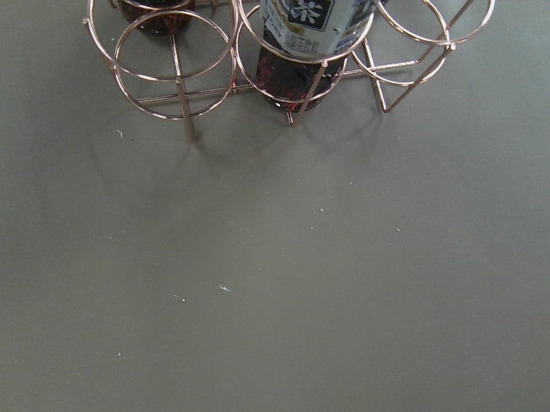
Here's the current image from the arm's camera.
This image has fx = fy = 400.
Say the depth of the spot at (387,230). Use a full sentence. The camera sees the spot at (387,230) at a depth of 354 mm.
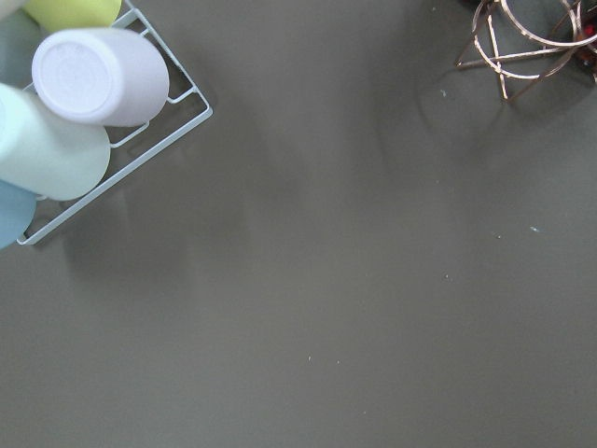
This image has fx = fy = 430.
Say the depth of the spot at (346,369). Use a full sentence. The camera sees the spot at (346,369) at a depth of 405 mm.
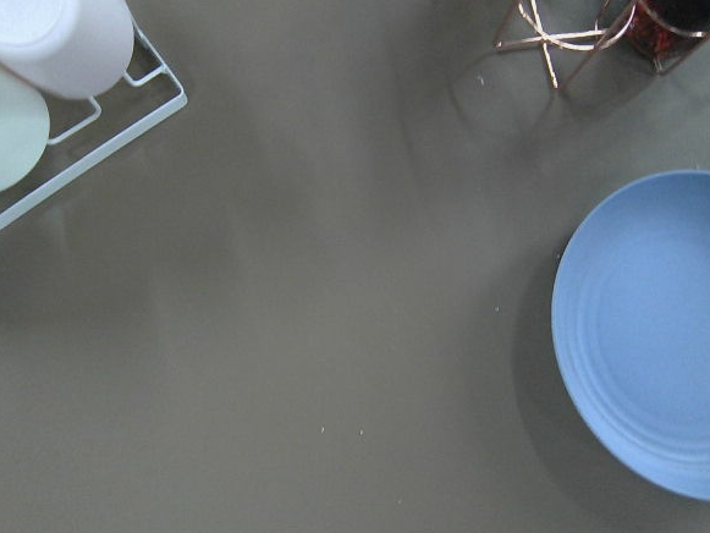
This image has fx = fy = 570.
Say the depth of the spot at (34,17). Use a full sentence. The camera sees the spot at (34,17) at a depth of 264 mm.
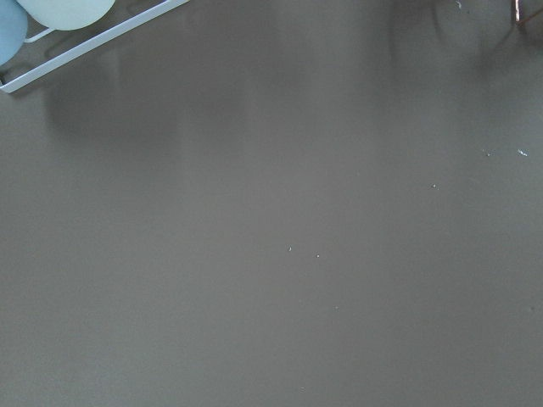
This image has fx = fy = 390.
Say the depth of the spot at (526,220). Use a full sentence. The camera sees the spot at (526,220) at a depth of 382 mm.
